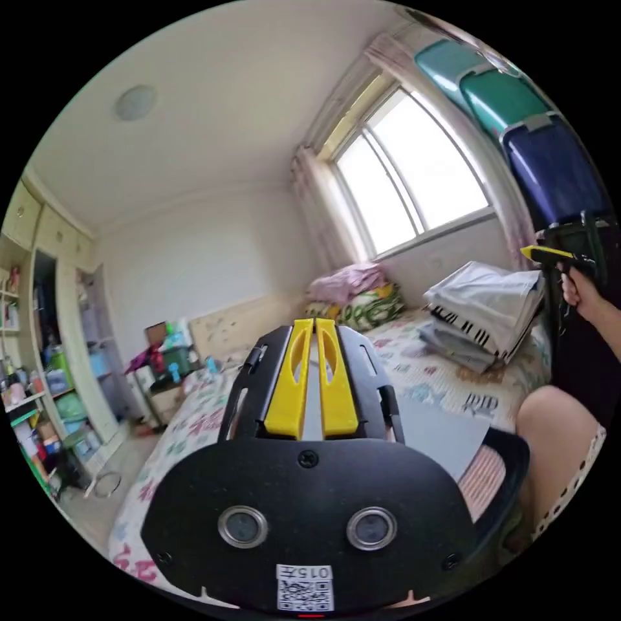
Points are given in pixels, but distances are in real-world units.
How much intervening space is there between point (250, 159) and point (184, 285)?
2.206m

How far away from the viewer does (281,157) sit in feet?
7.452

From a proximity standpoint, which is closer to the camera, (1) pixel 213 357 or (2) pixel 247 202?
(1) pixel 213 357

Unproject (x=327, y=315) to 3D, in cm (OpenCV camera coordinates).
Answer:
(14.9, -1.4, 202.1)

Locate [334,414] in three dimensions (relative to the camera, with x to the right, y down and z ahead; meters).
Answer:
(0.008, 0.038, 0.065)

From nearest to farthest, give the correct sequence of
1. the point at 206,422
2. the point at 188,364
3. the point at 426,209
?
the point at 206,422
the point at 426,209
the point at 188,364

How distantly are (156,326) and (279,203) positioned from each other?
286.5cm

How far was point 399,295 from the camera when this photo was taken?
1.833 meters

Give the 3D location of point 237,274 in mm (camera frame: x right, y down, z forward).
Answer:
(-1158, -634, 2572)

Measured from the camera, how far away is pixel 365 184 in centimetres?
200.2

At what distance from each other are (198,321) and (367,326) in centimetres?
223.5

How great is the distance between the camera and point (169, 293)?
7.158ft

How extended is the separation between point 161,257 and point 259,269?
5.377 feet

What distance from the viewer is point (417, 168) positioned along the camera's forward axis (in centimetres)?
132.6

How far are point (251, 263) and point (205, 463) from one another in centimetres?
290.6

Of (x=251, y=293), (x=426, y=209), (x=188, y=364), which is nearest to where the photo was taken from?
(x=426, y=209)

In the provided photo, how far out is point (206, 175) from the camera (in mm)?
2047

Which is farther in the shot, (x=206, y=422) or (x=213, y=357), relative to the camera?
(x=213, y=357)

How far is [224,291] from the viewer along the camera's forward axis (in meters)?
2.492

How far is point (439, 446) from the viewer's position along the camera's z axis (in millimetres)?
288

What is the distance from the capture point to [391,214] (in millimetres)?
1886

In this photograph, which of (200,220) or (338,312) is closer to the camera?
(338,312)

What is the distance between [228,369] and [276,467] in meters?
2.076
